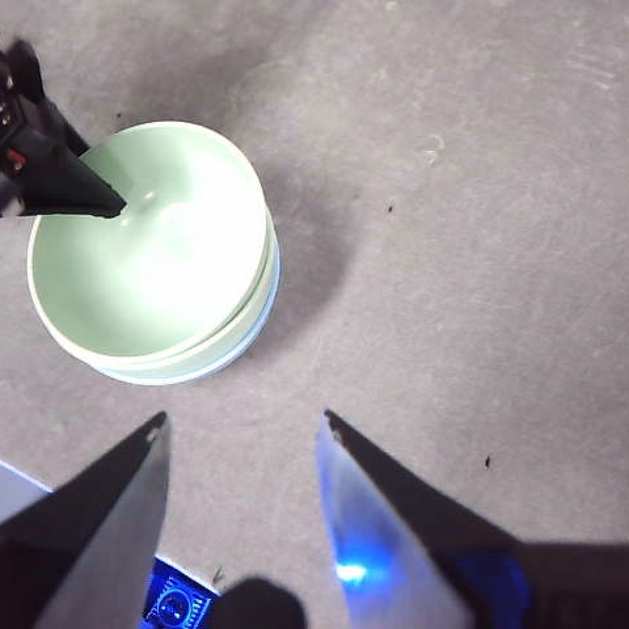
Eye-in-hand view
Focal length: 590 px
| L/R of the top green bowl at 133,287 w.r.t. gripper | left |
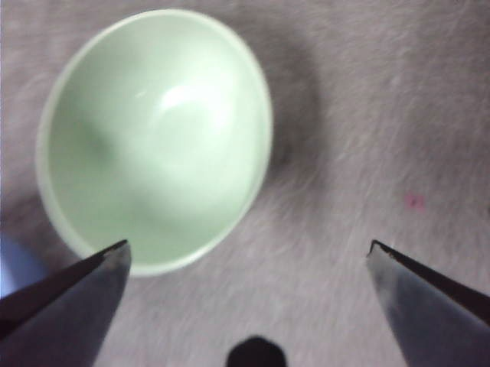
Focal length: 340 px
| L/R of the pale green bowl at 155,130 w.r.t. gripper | left |
